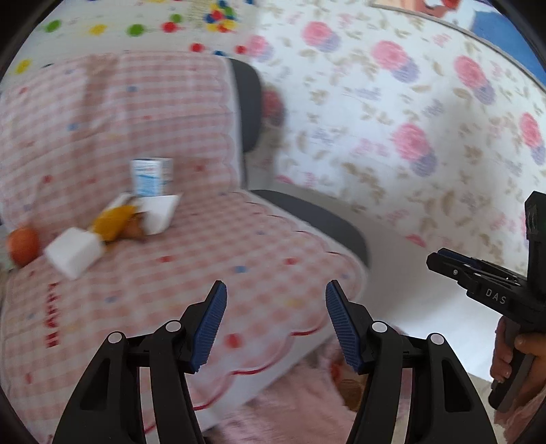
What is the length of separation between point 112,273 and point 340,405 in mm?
353

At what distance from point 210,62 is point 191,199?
334mm

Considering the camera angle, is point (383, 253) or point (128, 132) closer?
point (128, 132)

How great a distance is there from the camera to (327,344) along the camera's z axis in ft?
1.245

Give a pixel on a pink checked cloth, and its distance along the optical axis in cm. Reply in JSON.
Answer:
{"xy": [205, 246], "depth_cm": 30.0}

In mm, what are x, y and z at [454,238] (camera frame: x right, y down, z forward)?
(538, 18, 460)

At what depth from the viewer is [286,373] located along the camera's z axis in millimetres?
212

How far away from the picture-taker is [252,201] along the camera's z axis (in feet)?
1.495

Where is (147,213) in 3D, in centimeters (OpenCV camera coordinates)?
(-21.0, -3.1, 29.9)

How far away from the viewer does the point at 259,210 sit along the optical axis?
0.425 meters

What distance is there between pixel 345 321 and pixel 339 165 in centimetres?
61.1

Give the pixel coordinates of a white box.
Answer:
[73, 251]

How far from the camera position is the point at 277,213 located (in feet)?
1.379

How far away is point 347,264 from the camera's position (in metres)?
0.312

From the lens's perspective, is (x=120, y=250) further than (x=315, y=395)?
Yes

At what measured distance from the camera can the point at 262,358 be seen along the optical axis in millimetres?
180

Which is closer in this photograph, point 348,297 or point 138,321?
point 138,321

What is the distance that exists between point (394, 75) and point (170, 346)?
0.697 m

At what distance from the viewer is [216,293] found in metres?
0.100

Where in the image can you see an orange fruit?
(23, 244)
